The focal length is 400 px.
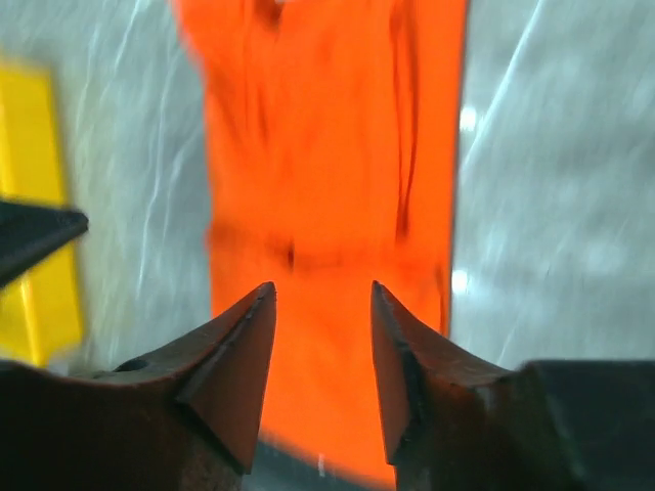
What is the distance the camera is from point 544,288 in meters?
0.25

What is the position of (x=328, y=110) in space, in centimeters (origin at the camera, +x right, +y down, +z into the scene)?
(-0.6, -9.4, 28.6)

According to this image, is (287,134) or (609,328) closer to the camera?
(609,328)

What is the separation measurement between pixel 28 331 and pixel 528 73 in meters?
0.57

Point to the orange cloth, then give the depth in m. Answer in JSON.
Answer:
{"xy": [328, 153], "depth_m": 0.294}

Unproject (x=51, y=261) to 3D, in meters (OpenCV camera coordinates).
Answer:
(-0.349, 0.022, 0.489)

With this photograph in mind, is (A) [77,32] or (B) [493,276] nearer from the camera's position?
(B) [493,276]

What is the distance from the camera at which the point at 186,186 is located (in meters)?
0.39

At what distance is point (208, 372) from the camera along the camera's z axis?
7.4 cm

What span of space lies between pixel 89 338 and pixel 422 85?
0.53m

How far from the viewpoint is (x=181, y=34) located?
357mm

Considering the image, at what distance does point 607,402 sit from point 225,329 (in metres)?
0.08

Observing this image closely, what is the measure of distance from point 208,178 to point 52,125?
25.9 centimetres

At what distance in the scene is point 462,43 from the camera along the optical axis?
0.24m

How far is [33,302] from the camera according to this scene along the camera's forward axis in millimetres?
472

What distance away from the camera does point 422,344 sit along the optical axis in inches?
3.51

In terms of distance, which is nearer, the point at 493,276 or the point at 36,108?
the point at 493,276

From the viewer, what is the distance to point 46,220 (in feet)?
0.89
